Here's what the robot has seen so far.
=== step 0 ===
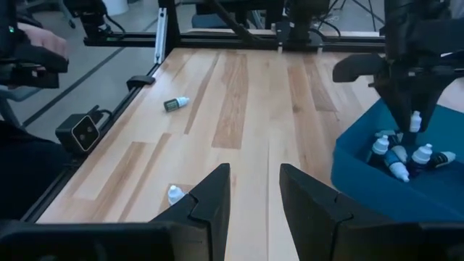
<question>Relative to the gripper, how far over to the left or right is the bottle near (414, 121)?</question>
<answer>right 8.9 inches</answer>
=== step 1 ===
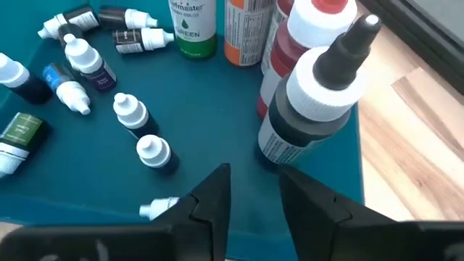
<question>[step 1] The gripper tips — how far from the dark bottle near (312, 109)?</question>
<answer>1.5 inches</answer>
